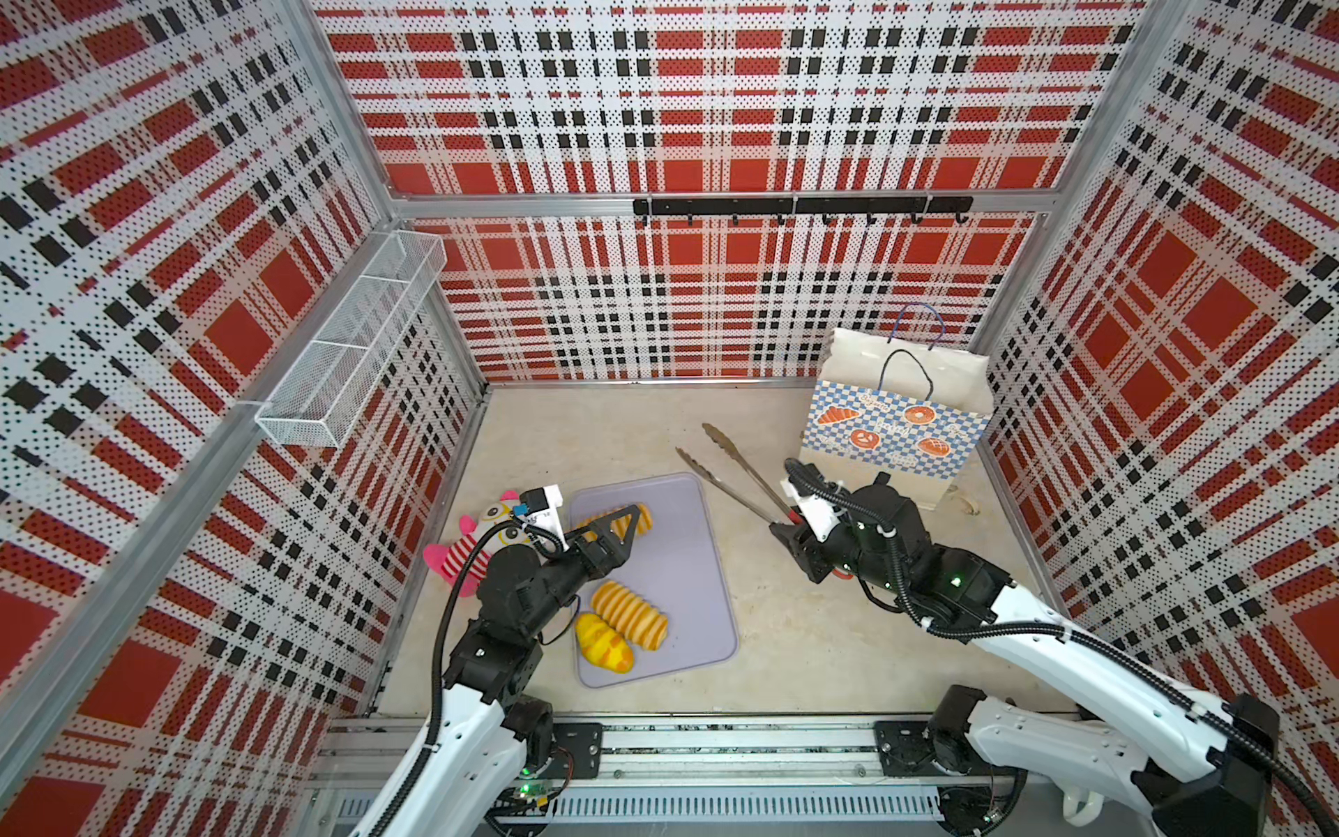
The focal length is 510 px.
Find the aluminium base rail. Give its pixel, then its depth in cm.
(660, 776), 73.9 cm
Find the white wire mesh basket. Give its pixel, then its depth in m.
(318, 402), 0.692 m
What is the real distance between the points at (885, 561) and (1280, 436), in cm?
49.4
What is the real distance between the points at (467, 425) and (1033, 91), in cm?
126.4
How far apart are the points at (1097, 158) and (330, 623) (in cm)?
142.5
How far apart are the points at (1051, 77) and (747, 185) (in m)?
0.48
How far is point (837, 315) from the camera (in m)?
1.16
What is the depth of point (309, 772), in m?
0.73
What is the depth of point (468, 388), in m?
1.23
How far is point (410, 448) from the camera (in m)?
1.00
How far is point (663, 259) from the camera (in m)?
1.03
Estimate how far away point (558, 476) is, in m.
1.08
